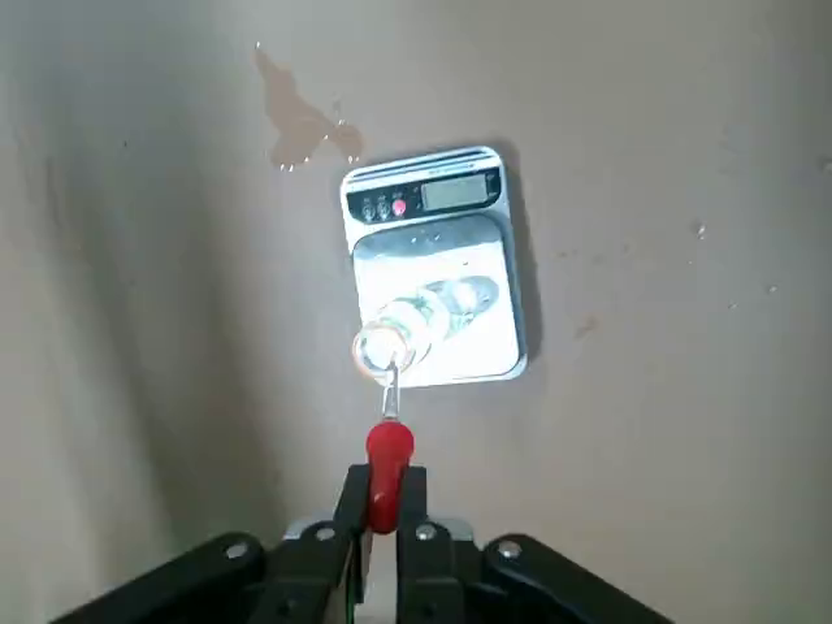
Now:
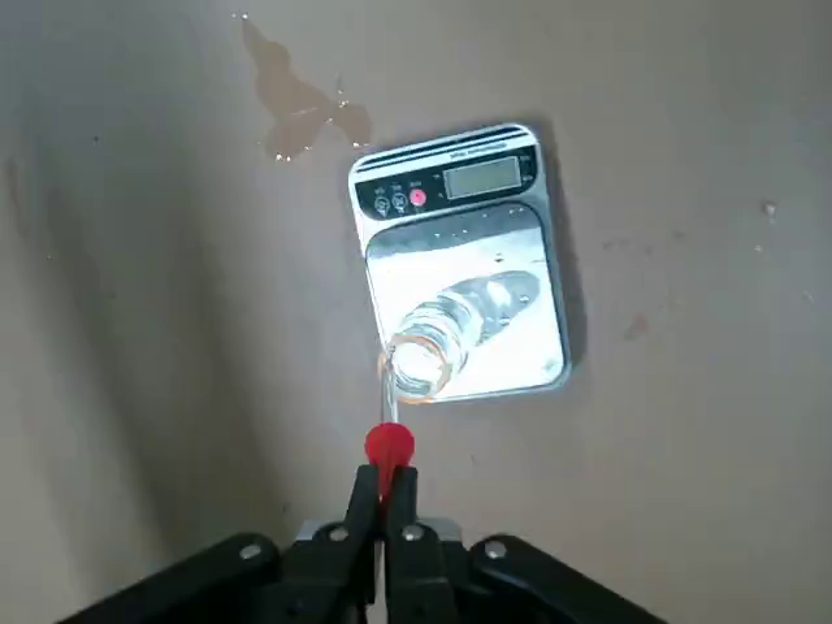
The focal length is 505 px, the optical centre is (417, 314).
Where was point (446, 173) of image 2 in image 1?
[424, 187]
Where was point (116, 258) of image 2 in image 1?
[137, 249]
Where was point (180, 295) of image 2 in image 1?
[191, 284]
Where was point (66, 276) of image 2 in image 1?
[93, 263]
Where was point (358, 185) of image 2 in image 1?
[348, 194]
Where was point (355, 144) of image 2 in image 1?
[349, 159]
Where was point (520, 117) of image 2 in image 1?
[490, 141]
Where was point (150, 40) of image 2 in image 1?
[175, 62]
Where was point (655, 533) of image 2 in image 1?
[600, 511]
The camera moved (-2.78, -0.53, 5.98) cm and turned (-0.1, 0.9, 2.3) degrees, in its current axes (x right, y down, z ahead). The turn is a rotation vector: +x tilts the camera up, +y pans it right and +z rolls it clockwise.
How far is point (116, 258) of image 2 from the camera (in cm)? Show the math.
Same point in image 1: (137, 249)
Lens distortion: small
Corrected for the turn = (137, 249) rotated by (0.1, -0.9, -2.3) degrees = (124, 259)
Shift in x = 124 - 116 = 8 px, too small to triangulate
Depth: about 48.5 cm
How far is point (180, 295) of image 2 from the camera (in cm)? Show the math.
Same point in image 1: (191, 284)
Lens distortion: small
Corrected for the turn = (191, 284) rotated by (0.1, -0.9, -2.3) degrees = (180, 292)
Shift in y = 292 - 295 = -3 px, too small to triangulate
Depth: about 47.8 cm
